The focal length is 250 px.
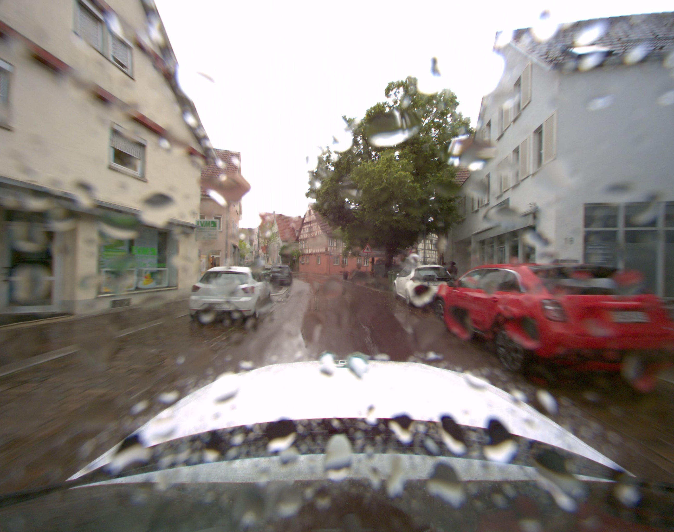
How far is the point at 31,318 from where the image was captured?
5.64 metres

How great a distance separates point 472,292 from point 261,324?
4838 mm

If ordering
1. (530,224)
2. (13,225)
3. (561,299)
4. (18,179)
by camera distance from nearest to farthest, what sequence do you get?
(561,299)
(18,179)
(13,225)
(530,224)

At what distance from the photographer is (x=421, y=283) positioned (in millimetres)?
8775

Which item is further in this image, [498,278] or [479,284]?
[479,284]

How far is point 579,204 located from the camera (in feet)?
24.0

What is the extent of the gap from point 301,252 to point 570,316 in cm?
4031

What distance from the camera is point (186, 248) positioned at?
994 cm

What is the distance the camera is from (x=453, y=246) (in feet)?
62.4

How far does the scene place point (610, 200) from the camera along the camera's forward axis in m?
7.20

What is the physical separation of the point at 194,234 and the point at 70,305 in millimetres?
4657

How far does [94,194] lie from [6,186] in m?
1.77

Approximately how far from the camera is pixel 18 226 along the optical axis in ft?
19.7

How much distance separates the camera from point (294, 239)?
50.4 meters

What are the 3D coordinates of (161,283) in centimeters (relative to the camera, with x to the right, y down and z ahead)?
(-699, 71, 977)

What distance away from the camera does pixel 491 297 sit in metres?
3.90

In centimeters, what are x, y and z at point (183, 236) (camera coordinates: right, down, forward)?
(-612, -107, 978)

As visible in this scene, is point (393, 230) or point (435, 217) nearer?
point (435, 217)

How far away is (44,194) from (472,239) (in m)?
16.7

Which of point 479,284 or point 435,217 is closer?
point 479,284

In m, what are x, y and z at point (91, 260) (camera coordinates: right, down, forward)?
(-6.54, -0.09, 6.59)

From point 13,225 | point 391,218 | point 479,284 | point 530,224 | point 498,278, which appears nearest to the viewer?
point 498,278

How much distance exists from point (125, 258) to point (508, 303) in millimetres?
10209
